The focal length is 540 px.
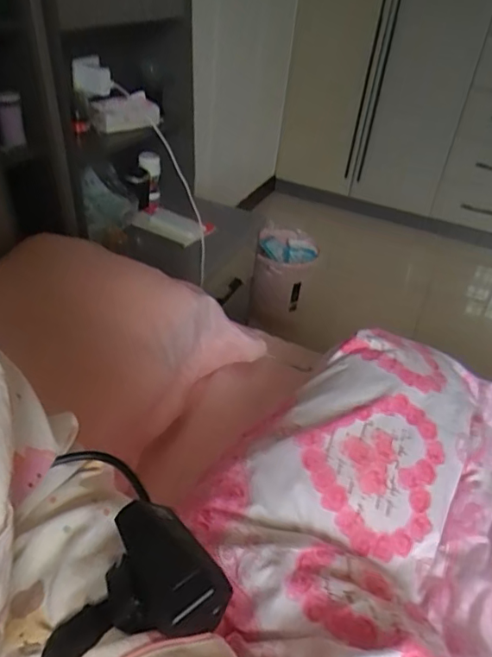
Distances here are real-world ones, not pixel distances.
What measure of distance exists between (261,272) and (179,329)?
1040 millimetres

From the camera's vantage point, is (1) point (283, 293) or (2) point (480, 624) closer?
(2) point (480, 624)

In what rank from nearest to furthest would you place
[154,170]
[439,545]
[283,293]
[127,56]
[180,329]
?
[439,545]
[180,329]
[127,56]
[154,170]
[283,293]

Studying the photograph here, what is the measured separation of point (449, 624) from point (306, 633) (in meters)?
0.187

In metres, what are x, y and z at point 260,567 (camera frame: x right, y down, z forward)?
(0.013, 0.216, 0.487)

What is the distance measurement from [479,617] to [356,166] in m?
2.472

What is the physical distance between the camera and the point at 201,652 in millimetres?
241

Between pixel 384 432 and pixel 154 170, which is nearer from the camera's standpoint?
pixel 384 432

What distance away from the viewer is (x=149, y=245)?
1.330m

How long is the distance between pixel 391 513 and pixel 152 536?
0.373 m

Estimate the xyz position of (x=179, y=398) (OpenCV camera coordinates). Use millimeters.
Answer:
(-97, 102, 787)

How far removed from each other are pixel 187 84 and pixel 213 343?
911 mm

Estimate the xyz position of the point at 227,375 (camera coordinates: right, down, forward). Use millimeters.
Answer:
(-29, 72, 831)

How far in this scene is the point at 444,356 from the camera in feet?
2.509

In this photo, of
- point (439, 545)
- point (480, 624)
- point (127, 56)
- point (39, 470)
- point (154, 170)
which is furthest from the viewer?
point (154, 170)

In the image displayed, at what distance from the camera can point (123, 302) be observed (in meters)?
0.782

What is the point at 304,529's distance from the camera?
0.540m

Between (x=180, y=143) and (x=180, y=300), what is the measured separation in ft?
2.880

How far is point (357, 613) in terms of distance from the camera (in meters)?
0.457

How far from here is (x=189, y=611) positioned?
0.239 m

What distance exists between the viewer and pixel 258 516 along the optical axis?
535mm

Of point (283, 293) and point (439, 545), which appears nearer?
point (439, 545)

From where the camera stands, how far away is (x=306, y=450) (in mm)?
576
